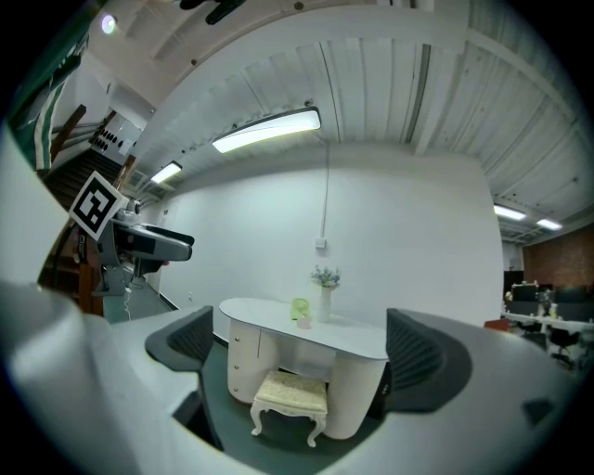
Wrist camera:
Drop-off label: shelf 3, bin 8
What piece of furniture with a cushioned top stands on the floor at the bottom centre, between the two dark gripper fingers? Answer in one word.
Stool

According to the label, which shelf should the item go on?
The item should go on shelf 3.

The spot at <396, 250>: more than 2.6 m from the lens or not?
no

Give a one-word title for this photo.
Workspace

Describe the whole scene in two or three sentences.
A wide fisheye view shows a large indoor space with white walls, a ribbed white ceiling and bright strip lights. A white desk with a vase of flowers and a small green item stands against the wall, with a cushioned stool in front of it. Dark gripper fingers frame the view, another gripper with a square black-and-white marker is at the left, and more desks and chairs are visible at the far right.

